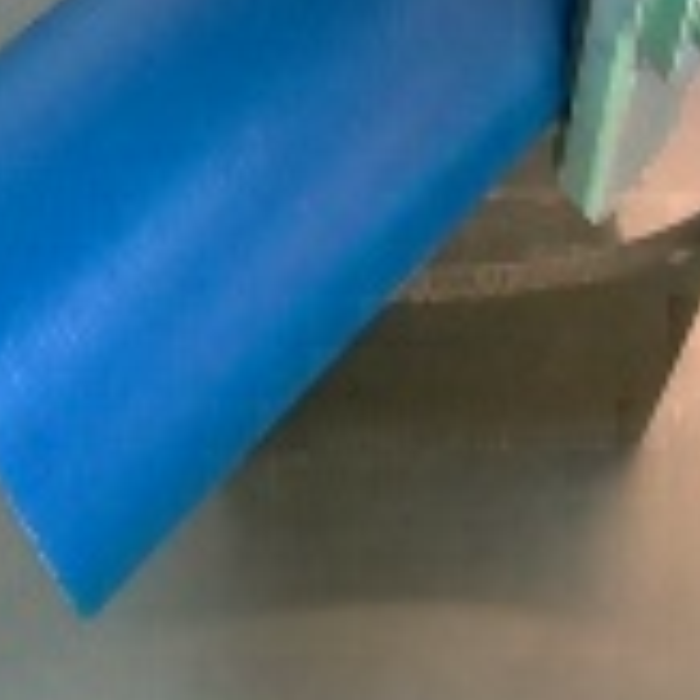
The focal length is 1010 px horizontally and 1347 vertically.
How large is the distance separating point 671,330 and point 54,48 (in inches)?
6.71

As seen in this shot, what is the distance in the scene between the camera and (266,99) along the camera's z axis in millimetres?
116

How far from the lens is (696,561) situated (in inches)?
10.49

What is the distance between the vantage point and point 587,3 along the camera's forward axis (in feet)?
0.42

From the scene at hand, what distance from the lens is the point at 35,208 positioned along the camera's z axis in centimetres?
11.0

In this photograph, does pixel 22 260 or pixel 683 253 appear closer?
pixel 22 260

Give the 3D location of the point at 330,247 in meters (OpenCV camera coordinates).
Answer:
(-0.002, -0.010, 0.121)

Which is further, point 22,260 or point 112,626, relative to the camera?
point 112,626

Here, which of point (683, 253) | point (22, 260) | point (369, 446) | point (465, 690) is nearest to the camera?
point (22, 260)

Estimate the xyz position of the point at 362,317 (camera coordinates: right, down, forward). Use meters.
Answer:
(0.002, -0.003, 0.132)

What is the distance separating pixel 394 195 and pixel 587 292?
0.12 metres

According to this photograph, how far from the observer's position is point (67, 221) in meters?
0.11

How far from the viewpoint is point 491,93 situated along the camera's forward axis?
129 mm

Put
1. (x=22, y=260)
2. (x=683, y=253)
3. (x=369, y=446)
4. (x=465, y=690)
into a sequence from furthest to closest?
1. (x=369, y=446)
2. (x=465, y=690)
3. (x=683, y=253)
4. (x=22, y=260)

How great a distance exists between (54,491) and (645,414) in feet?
0.66

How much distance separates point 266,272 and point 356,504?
0.16m

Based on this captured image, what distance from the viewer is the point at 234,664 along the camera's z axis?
0.26 metres

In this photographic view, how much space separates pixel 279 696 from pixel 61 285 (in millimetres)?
159

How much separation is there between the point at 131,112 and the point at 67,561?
0.125 ft

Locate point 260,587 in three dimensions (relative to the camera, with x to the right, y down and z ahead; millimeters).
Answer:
(-23, 44, 263)

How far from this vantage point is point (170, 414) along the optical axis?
115 millimetres

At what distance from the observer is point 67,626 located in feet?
0.85

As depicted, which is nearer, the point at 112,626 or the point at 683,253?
the point at 683,253
